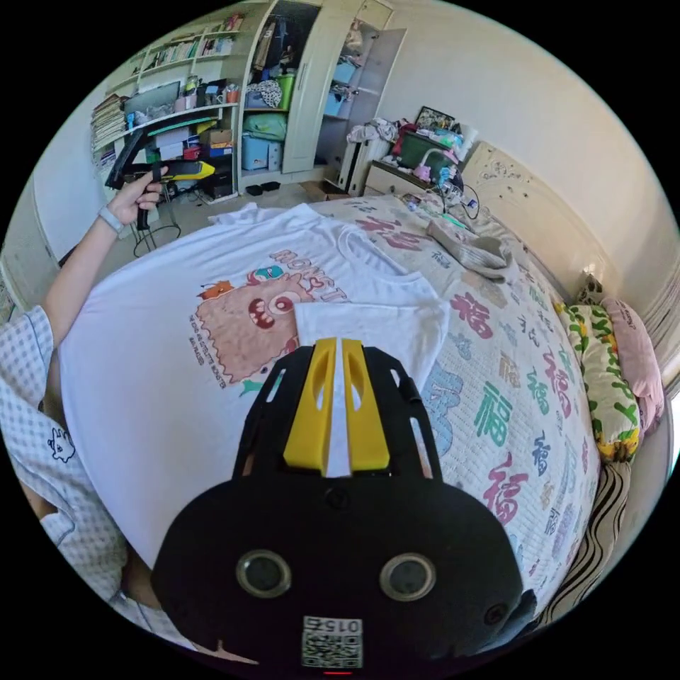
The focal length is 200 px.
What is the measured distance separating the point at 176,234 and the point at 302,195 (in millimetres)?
1391

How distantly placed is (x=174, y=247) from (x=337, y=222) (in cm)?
44.2

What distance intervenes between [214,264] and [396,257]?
444 millimetres

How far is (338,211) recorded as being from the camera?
2.039 ft

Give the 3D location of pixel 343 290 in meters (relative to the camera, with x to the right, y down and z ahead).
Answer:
(0.007, -0.106, 0.378)

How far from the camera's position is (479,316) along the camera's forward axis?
0.465 m

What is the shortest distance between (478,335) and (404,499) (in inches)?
19.62

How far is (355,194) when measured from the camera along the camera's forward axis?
1735 millimetres

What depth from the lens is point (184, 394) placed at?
0.730 ft

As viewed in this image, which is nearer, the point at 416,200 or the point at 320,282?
the point at 320,282

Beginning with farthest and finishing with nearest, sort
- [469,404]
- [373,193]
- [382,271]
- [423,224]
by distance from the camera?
[373,193]
[423,224]
[382,271]
[469,404]

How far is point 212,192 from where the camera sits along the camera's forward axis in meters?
1.433

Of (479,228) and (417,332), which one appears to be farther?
(479,228)

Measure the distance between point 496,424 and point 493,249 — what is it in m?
0.654

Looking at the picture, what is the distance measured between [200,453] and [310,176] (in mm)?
3034

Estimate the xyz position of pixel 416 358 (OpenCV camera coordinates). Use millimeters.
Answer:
(131, 25, 329)

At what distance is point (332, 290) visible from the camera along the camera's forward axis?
37.0cm

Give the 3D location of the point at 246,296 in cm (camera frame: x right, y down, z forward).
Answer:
(-16.8, -8.5, 32.5)

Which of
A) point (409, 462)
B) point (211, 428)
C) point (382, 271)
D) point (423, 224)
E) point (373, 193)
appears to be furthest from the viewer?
point (373, 193)

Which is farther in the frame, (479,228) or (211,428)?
(479,228)

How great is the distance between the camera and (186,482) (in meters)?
0.167

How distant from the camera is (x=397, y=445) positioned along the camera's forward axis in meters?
0.062

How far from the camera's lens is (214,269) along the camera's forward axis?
13.41 inches
